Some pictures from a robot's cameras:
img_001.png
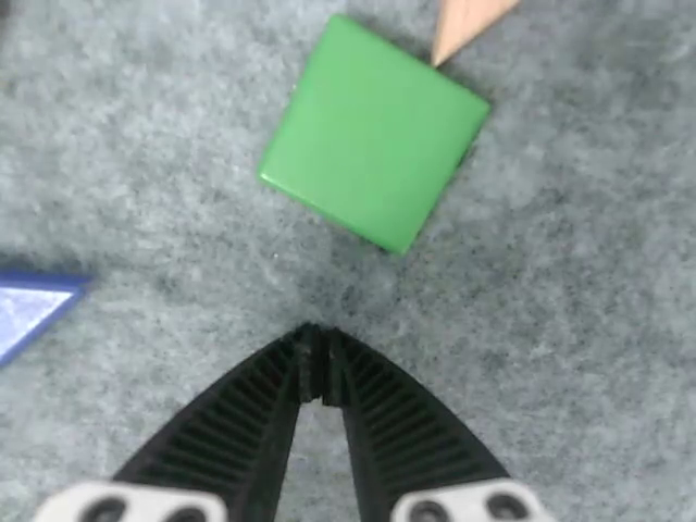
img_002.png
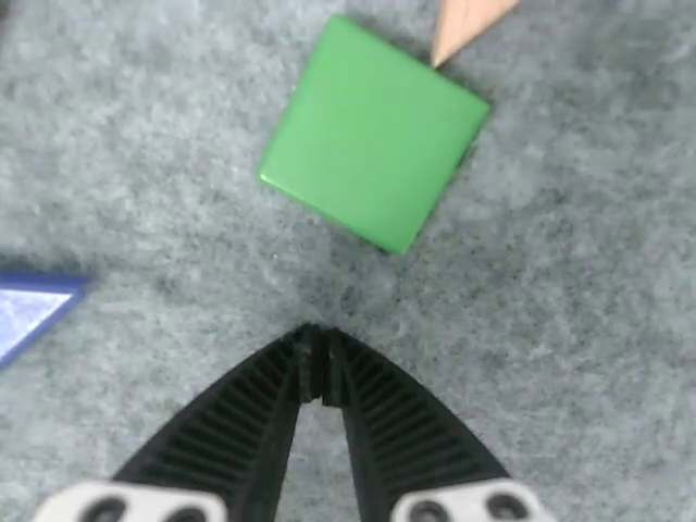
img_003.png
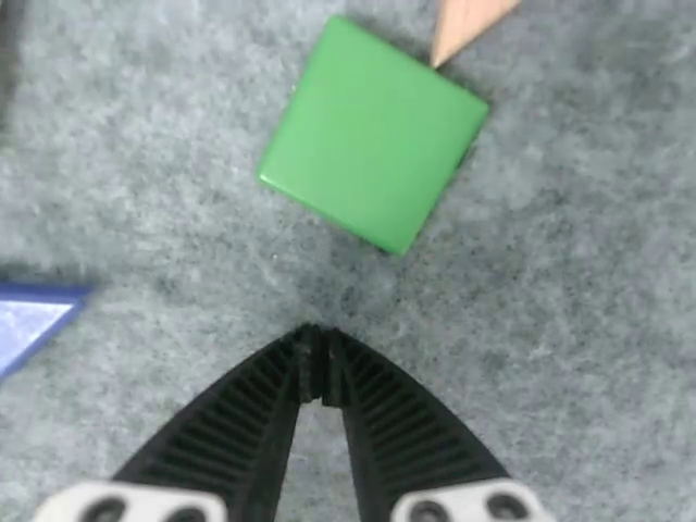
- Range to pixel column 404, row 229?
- about 10.1 centimeters
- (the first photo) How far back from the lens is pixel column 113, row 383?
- about 11.8 centimeters
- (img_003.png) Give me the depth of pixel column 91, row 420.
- about 12.0 centimeters
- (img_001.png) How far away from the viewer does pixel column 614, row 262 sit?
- about 11.4 centimeters
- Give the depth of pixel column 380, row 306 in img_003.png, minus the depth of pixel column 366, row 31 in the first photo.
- 2.3 centimeters
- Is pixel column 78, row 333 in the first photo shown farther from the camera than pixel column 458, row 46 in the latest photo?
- yes
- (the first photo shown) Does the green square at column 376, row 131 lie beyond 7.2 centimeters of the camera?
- yes
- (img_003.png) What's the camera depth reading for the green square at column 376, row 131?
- about 9.5 centimeters
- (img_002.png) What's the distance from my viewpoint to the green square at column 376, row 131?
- about 9.5 centimeters
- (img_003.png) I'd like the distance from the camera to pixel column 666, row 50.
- about 10.2 centimeters
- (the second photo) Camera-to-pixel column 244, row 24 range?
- about 9.8 centimeters
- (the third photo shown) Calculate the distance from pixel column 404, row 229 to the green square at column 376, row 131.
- about 2.0 centimeters
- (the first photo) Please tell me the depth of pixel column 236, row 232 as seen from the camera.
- about 10.9 centimeters
